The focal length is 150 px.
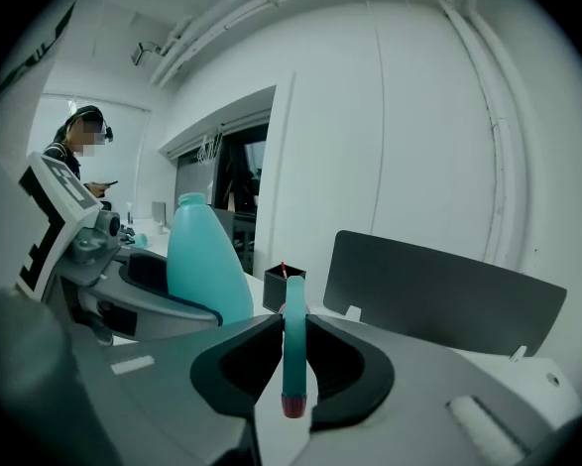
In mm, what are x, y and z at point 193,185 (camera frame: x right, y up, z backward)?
(-1255, 612, -1709)

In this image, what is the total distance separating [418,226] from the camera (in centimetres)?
45.6

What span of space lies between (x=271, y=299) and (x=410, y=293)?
35.8 cm

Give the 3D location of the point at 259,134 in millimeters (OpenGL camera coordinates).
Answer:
(-260, 800, -1082)

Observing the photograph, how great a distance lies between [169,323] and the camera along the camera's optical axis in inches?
2.79

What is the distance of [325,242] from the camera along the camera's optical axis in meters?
0.639

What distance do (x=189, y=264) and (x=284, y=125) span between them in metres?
0.791

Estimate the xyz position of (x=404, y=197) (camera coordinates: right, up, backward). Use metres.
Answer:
(0.423, 0.135, -0.474)

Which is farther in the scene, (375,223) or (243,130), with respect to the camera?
(243,130)

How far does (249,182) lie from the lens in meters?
1.518

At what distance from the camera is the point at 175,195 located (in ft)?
6.332

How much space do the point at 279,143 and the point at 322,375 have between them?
2.667ft

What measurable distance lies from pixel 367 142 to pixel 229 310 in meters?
0.685

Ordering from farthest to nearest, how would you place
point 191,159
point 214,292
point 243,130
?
point 191,159
point 243,130
point 214,292

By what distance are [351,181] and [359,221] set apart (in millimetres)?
163

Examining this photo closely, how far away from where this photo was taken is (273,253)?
0.778 m

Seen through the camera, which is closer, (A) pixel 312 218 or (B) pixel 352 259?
(B) pixel 352 259

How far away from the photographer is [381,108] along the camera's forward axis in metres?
0.456

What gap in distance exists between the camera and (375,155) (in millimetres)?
503

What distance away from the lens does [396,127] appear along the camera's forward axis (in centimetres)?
44.6

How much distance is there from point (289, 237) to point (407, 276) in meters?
0.525

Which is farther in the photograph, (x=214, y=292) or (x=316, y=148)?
(x=316, y=148)

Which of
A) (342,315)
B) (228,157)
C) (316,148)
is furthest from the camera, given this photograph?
(228,157)
